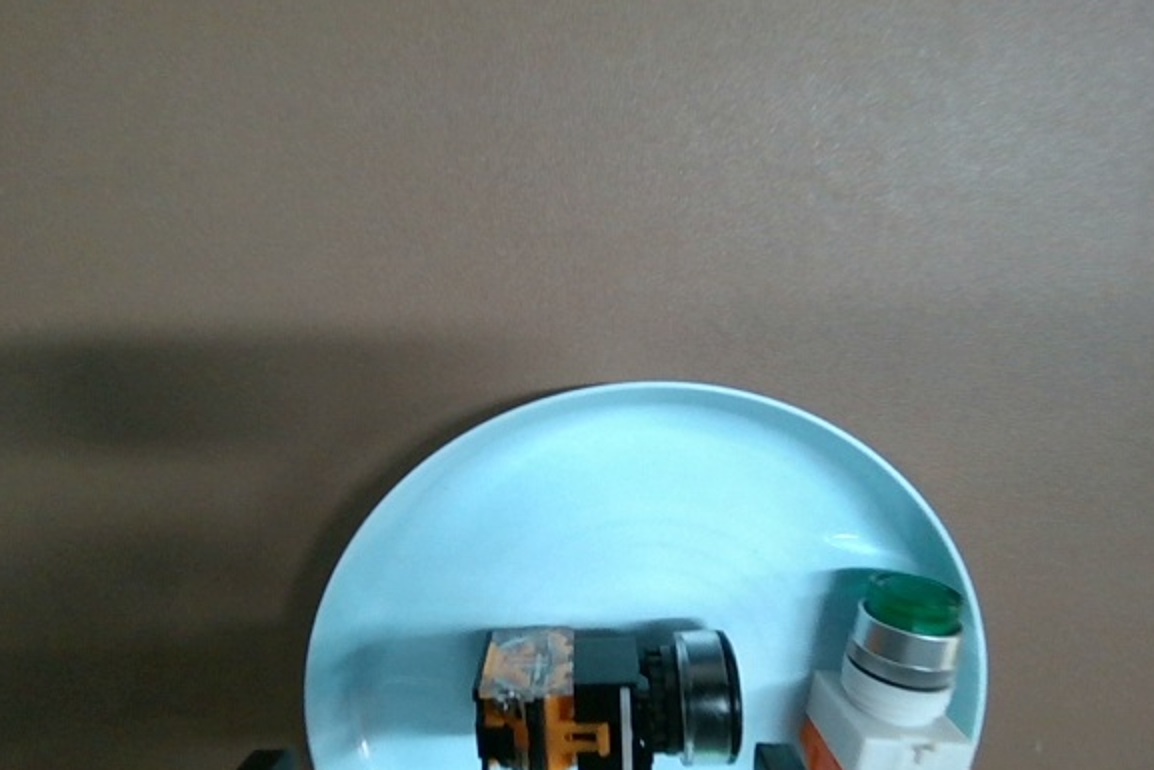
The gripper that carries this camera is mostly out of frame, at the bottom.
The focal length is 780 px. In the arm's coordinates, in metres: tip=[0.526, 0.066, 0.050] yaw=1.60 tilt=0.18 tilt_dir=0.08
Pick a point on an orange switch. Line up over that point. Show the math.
Orange switch: pixel (603, 707)
Going straight down, the gripper lands at: (535, 691)
Offset right in the image ≈ 0.017 m
Offset up in the image ≈ -0.003 m
Image right, in the arm's axes = (cos(yaw), sin(yaw)) = (cos(1.60), sin(1.60)) = (-0.029, 1.000)
Image up, in the arm's axes = (-sin(yaw), cos(yaw)) = (-1.000, -0.029)
Move = offset right · image right + offset up · image up = 0.017 · (-0.029, 1.000) + (-0.003) · (-1.000, -0.029) = (0.003, 0.017) m
New position = tip + move = (0.526, 0.066) + (0.003, 0.017) = (0.529, 0.083) m
Length of the move = √(0.003² + 0.017²) = 0.017 m
Lined up before moving (within 0.02 m)? 0.017 < 0.02, so yes
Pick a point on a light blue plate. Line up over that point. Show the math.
Light blue plate: pixel (611, 485)
Going straight down, the gripper lands at: (535, 691)
Offset right in the image ≈ 0.020 m
Offset up in the image ≈ 0.044 m
Image right, in the arm's axes = (cos(yaw), sin(yaw)) = (cos(1.60), sin(1.60)) = (-0.029, 1.000)
Image up, in the arm's axes = (-sin(yaw), cos(yaw)) = (-1.000, -0.029)
Move = offset right · image right + offset up · image up = 0.020 · (-0.029, 1.000) + 0.044 · (-1.000, -0.029) = (-0.045, 0.019) m
New position = tip + move = (0.526, 0.066) + (-0.045, 0.019) = (0.481, 0.085) m
Length of the move = √((-0.045)² + 0.019²) = 0.049 m
Lined up before moving (within 0.02 m)? 0.049 ≥ 0.02, so no
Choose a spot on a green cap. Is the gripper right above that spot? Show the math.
Green cap: pixel (895, 715)
Going straight down, the gripper lands at: (535, 691)
Offset right in the image ≈ 0.092 m
Offset up in the image ≈ -0.012 m
Image right, in the arm's axes = (cos(yaw), sin(yaw)) = (cos(1.60), sin(1.60)) = (-0.029, 1.000)
Image up, in the arm's axes = (-sin(yaw), cos(yaw)) = (-1.000, -0.029)
Move = offset right · image right + offset up · image up = 0.092 · (-0.029, 1.000) + (-0.012) · (-1.000, -0.029) = (0.009, 0.092) m
New position = tip + move = (0.526, 0.066) + (0.009, 0.092) = (0.535, 0.158) m
Length of the move = √(0.009² + 0.092²) = 0.092 m
Lined up (within 0.02 m)? 0.092 ≥ 0.02, so no
